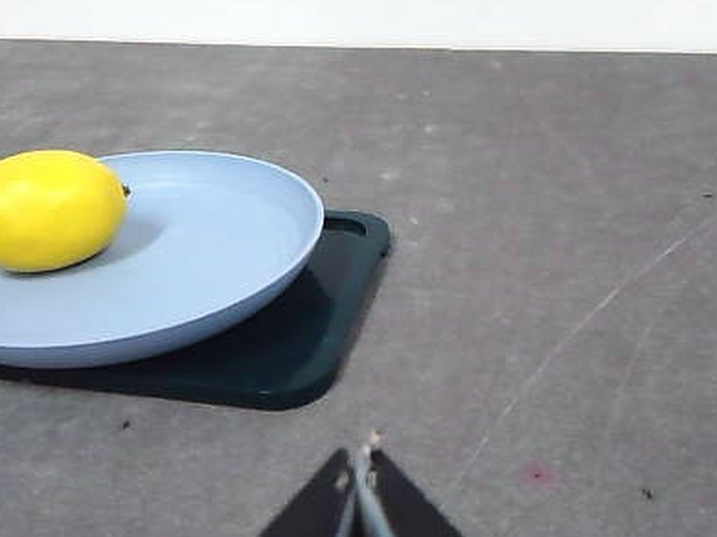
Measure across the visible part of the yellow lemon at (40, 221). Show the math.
Real size ≈ 5.8 cm
Endpoints: (40, 151), (40, 271)
Size in pixels = 271 − 151 = 120 px
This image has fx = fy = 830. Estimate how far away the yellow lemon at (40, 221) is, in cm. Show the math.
Depth = focal length × real size ÷ size in pixels = 830 × 5.8 ÷ 120 = 40.1 cm
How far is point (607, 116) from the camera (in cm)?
58.9
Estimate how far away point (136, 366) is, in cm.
35.0
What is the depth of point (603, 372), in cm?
34.5
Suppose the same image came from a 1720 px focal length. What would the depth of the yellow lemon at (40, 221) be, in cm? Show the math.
Depth = focal length × real size ÷ size in pixels = 1720 × 5.8 ÷ 120 = 83.1 cm
